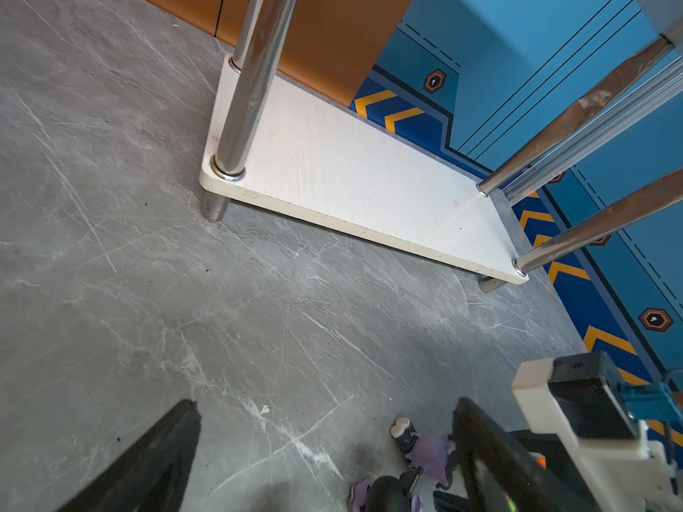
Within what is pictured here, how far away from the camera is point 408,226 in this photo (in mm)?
361

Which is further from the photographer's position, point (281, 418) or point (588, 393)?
point (281, 418)

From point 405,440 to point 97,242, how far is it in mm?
316

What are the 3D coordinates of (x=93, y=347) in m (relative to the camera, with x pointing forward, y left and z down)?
(0.192, 0.173, 0.059)

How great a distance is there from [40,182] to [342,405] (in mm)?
313

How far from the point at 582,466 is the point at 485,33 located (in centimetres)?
63.1

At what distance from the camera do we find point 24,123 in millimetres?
232

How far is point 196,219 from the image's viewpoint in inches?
10.98

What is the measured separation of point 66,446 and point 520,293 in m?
0.676

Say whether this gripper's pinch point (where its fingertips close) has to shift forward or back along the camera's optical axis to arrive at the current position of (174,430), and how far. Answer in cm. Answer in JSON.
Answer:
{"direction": "back", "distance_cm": 2.2}

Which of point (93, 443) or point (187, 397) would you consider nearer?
point (93, 443)

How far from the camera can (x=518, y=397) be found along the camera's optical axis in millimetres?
173

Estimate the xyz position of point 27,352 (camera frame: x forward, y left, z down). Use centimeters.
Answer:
(17.3, 20.0, 5.8)

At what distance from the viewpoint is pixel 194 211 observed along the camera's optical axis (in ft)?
0.928

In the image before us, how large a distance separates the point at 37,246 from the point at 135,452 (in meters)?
0.226

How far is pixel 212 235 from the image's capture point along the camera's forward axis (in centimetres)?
28.0

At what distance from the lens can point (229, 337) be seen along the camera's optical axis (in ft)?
0.806

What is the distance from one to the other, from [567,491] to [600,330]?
840mm

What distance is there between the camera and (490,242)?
469mm

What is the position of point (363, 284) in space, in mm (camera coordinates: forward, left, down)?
(363, -26, 34)

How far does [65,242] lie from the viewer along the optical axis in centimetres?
21.0

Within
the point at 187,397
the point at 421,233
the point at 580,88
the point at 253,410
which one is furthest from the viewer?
the point at 580,88

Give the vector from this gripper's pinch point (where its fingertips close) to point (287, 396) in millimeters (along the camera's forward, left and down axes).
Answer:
(154, 43, 65)

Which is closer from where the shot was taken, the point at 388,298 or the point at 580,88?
the point at 388,298

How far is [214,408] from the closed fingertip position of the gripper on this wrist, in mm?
163

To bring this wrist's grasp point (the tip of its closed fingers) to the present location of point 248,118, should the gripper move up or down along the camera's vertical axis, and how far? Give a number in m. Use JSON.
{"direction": "up", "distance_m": 0.143}

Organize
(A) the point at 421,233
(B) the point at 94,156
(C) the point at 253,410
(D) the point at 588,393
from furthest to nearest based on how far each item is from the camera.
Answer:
1. (A) the point at 421,233
2. (B) the point at 94,156
3. (C) the point at 253,410
4. (D) the point at 588,393
